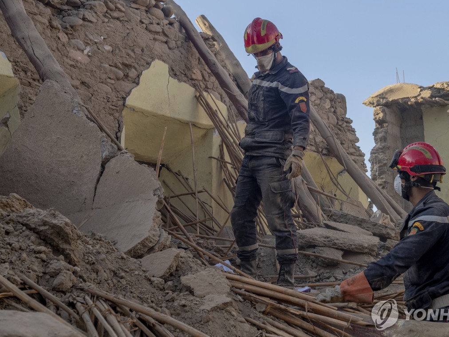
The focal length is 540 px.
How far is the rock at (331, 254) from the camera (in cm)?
462.1
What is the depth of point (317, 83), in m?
9.28
